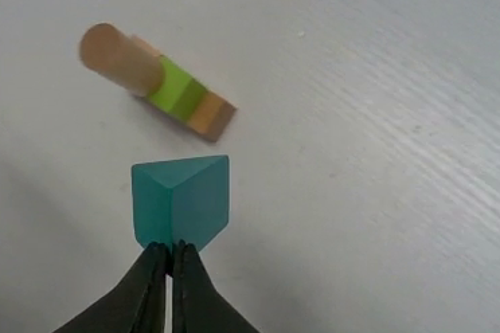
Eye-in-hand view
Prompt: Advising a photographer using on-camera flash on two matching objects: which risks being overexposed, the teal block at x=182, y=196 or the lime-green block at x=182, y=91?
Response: The teal block

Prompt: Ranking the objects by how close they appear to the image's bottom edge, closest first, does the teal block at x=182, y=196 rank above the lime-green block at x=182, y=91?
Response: Yes

